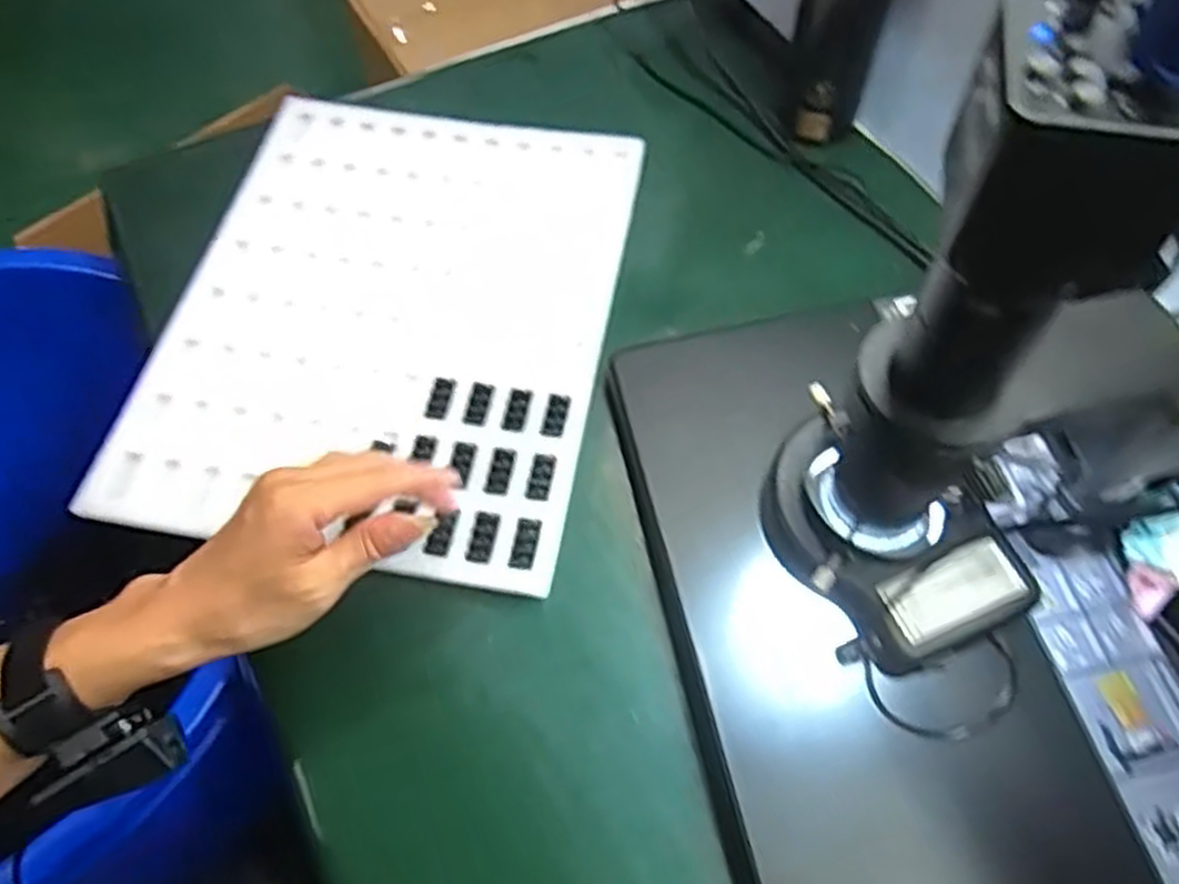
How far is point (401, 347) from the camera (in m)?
0.601
